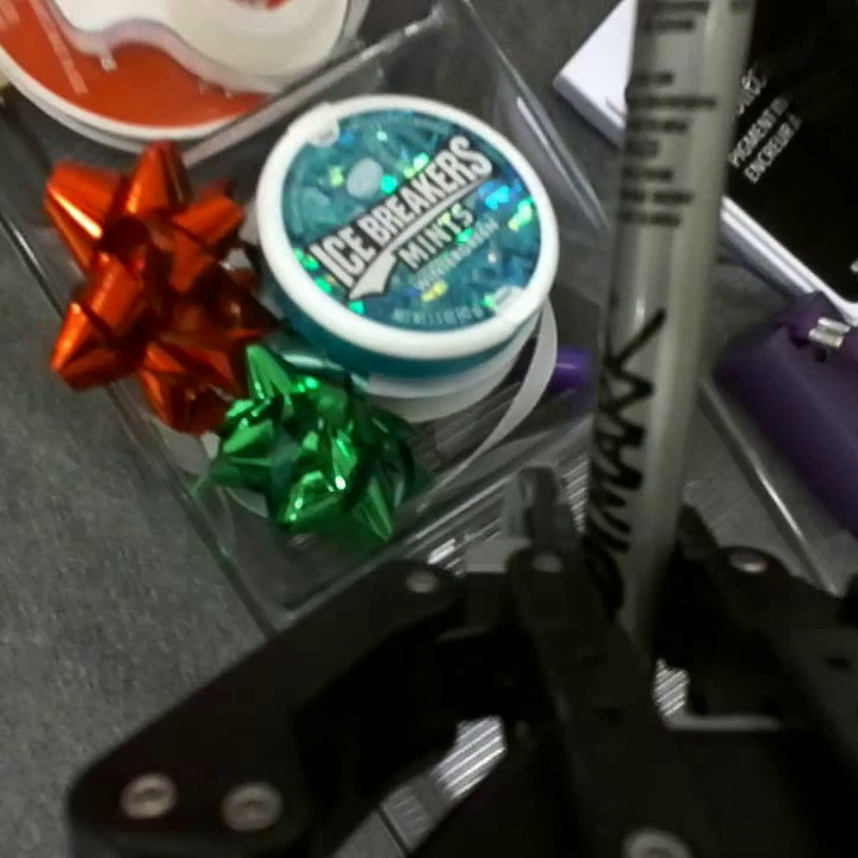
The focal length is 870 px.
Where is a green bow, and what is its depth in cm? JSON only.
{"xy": [315, 446], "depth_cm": 21.5}
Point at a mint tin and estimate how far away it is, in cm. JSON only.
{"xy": [410, 232], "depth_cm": 22.2}
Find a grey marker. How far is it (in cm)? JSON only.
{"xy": [672, 299], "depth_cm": 12.0}
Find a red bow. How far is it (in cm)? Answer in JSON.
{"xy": [155, 291], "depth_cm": 19.8}
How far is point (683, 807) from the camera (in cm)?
7.4
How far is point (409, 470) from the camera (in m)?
0.24
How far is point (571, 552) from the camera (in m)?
0.13
